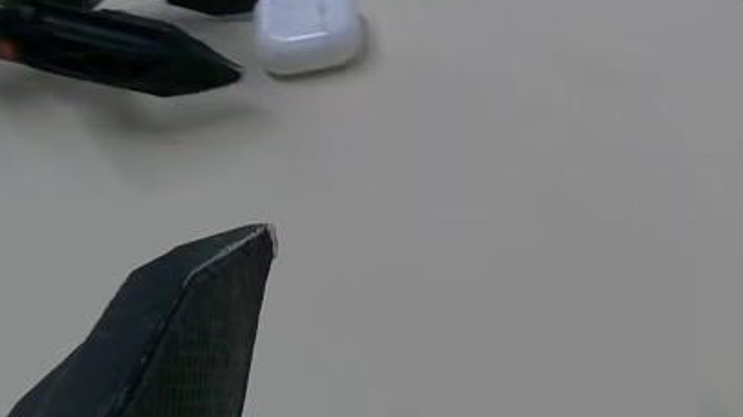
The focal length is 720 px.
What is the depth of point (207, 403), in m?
0.075
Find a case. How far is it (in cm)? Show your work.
Location: (308, 28)
Edge pixels: (256, 40), (359, 14)
Apparent size = √((359 − 256)² + (40 − 14)²) = 106 px
True size ≈ 4.1 cm
Distance = focal length × true size / apparent size = 720 × 4.1 / 106 = 27.8 cm
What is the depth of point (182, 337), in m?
0.070
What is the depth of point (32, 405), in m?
0.061
